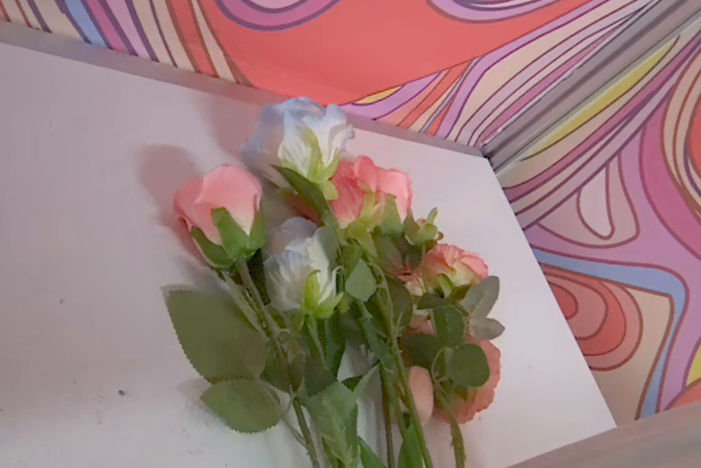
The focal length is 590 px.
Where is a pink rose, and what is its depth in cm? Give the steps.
Position in the image: (367, 184)
Edge pixels: (371, 160), (371, 226)
Apparent size = 226 − 160 = 66 px
Real size ≈ 5.4 cm
Distance = focal length × real size / apparent size = 590 × 5.4 / 66 = 48.3 cm
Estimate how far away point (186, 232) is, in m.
0.397
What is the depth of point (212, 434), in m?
0.340
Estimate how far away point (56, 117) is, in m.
0.374
